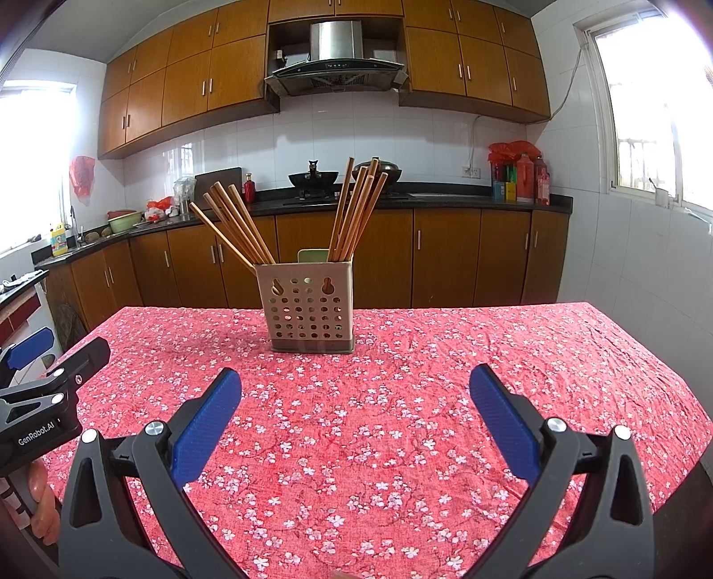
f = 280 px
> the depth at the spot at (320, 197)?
Around 157.0 centimetres
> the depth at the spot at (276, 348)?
Around 40.4 centimetres
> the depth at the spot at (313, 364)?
Around 37.7 centimetres
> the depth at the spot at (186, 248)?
Around 144.7 centimetres
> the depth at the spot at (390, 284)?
Around 158.2 centimetres
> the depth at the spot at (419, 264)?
Around 154.1 centimetres
